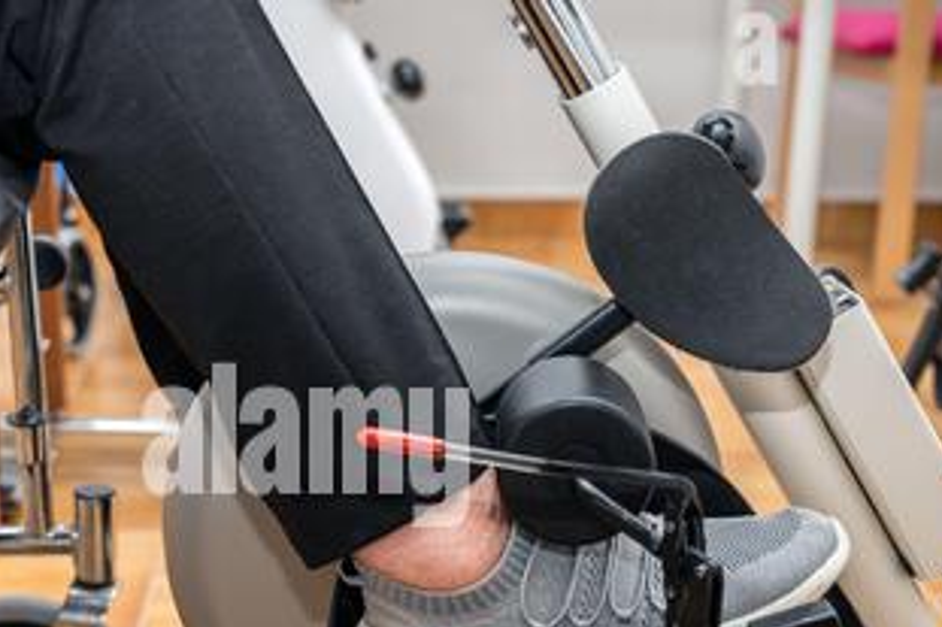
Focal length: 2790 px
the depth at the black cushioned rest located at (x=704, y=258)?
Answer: Its depth is about 1.53 metres.
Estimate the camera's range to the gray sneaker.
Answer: The gray sneaker sits about 1.59 metres away.
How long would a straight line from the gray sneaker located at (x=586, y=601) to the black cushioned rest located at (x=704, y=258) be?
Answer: It comes to 0.21 metres.
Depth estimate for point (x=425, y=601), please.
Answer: Approximately 1.58 metres.
